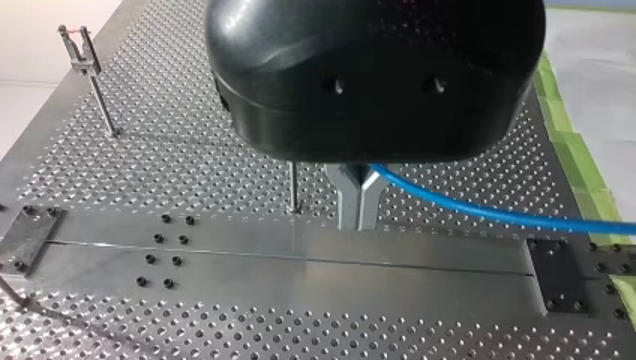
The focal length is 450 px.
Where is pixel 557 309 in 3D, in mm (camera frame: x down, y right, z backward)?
(127, 258, -504)

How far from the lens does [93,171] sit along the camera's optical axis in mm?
626

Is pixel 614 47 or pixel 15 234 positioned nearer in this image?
pixel 15 234

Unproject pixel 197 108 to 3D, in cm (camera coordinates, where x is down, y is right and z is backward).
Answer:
(-13.6, -20.0, -72.5)

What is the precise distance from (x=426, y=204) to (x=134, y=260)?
370 mm

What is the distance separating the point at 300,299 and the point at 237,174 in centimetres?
21.2

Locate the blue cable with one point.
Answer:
(488, 213)

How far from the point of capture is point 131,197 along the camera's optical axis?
0.598 metres

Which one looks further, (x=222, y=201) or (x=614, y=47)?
(x=614, y=47)

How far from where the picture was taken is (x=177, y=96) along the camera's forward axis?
2.440 ft

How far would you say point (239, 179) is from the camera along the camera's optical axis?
0.626 m

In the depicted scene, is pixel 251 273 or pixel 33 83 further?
pixel 33 83

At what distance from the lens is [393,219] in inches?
23.09

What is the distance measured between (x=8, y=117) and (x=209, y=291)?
1675 millimetres

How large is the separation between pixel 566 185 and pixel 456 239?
0.197 meters

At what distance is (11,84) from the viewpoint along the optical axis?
73.13 inches

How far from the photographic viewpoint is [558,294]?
0.516 meters

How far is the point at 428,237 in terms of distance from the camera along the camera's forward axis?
568 millimetres
